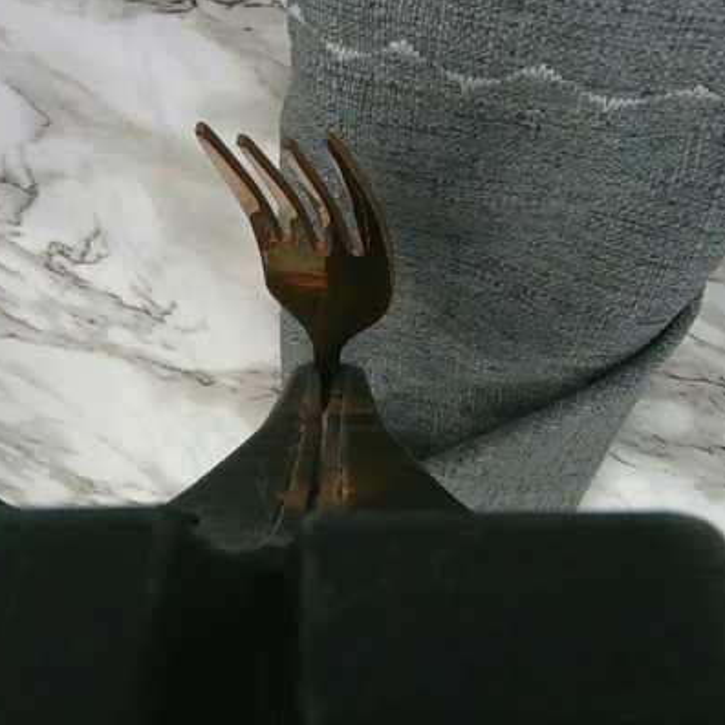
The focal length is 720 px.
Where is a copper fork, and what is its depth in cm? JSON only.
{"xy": [330, 277], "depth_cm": 12.7}
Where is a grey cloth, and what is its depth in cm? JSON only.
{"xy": [570, 52], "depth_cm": 11.2}
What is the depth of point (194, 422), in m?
0.261
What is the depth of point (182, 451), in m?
0.276
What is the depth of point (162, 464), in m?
0.288
